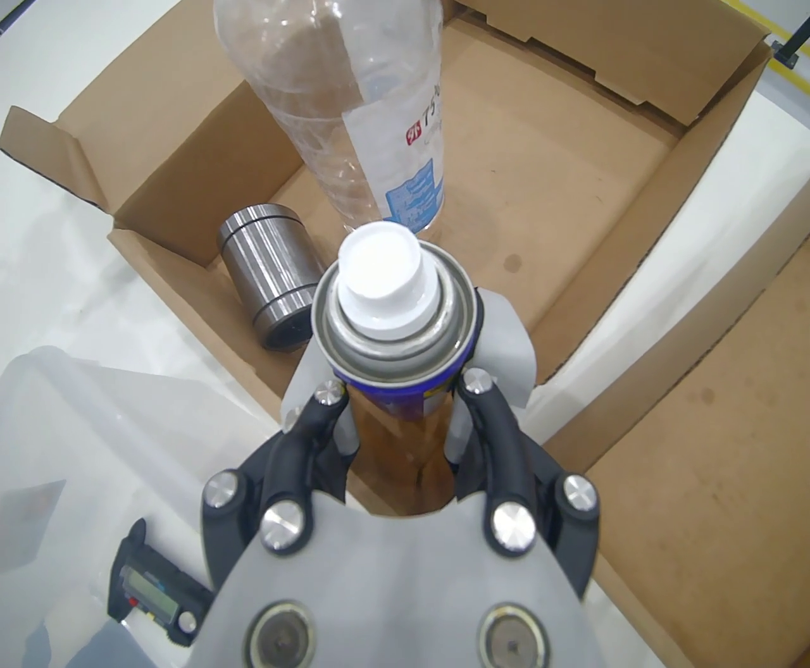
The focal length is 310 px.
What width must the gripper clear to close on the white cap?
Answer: roughly 2.4 centimetres
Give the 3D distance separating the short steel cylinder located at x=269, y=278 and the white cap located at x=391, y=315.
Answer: roughly 11.1 centimetres
